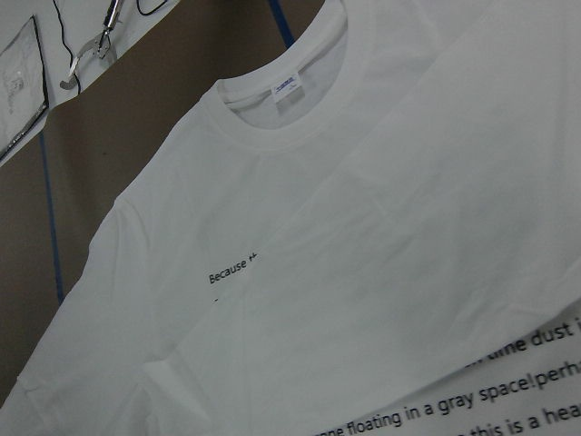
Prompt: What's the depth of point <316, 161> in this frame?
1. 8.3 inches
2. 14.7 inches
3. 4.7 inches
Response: 2

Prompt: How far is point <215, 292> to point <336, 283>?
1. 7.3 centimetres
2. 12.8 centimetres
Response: 2

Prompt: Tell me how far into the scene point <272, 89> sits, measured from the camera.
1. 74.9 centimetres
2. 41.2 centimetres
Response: 2

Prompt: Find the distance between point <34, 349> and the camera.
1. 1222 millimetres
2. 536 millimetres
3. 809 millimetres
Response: 2

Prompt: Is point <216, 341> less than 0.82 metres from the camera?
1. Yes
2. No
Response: 1

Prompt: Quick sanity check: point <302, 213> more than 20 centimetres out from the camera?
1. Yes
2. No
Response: 1

